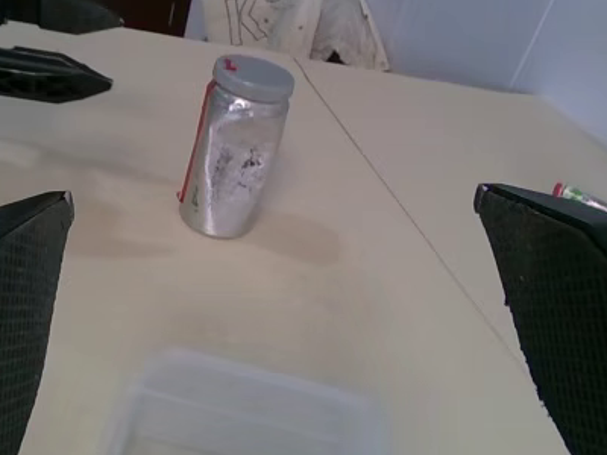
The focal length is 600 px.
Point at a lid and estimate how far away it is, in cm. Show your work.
Pixel: (249, 78)
Endpoints: (214, 68), (293, 88)
Size in pixels = sqrt((293 - 214)^2 + (88 - 68)^2) = 81 px
Real size ≈ 4.9 cm
Distance from the camera = focal length * real size / size in pixels = 600 * 4.9 / 81 = 36.3 cm
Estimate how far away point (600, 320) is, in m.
0.071
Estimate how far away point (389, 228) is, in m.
0.455
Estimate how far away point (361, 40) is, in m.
1.281
